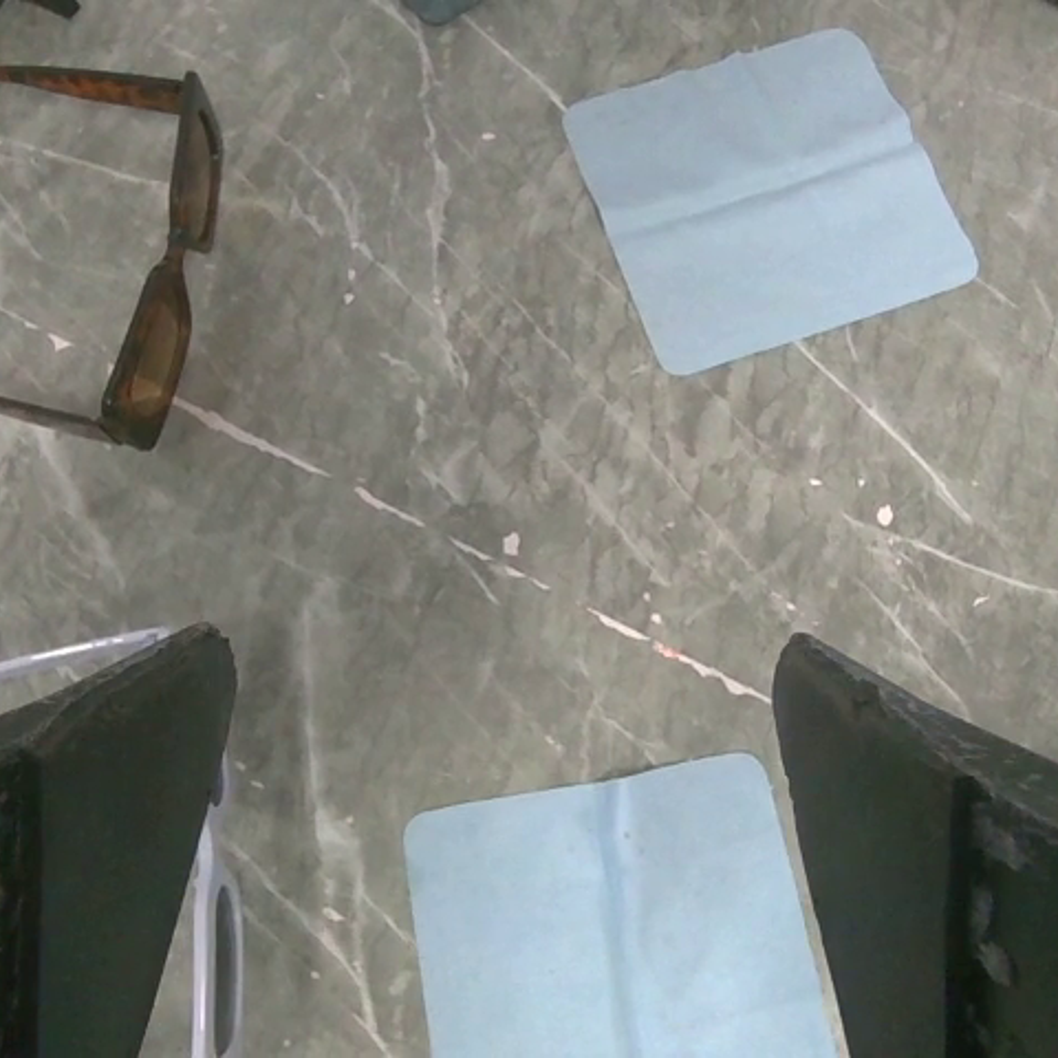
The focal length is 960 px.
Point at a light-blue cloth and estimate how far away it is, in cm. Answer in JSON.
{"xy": [783, 230], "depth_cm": 39.0}
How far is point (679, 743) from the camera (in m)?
0.341
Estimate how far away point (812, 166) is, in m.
0.398
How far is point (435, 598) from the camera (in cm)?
35.5
